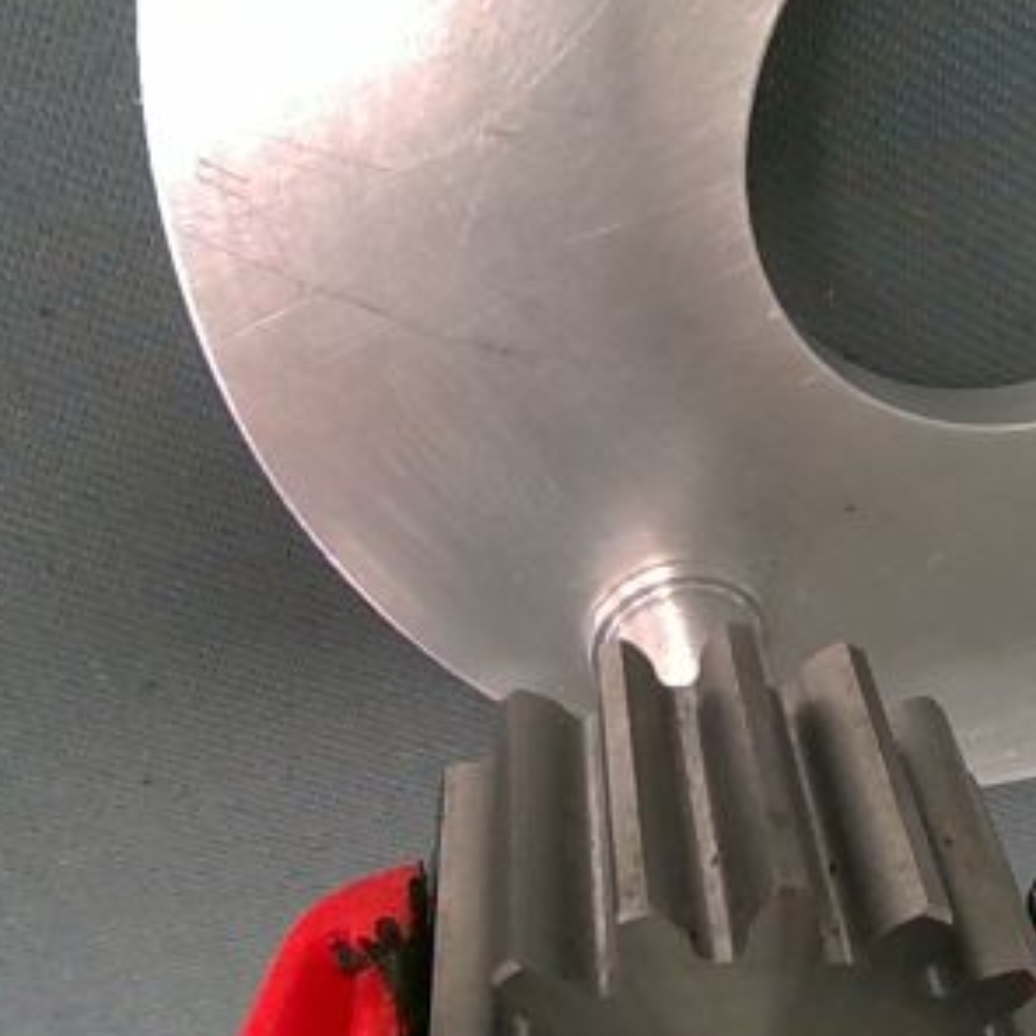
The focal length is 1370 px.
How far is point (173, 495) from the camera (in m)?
0.12
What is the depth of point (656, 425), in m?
0.12
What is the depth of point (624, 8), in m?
0.10
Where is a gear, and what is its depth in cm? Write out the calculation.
Location: (747, 999)
Edges: (437, 998), (1022, 914)
Size in the image = √((1022 − 437)² + (998 − 914)²) = 591 px
True size ≈ 3.6 cm
Distance from the camera = focal length × true size / size in the image = 1370 × 3.6 / 591 = 8.3 cm
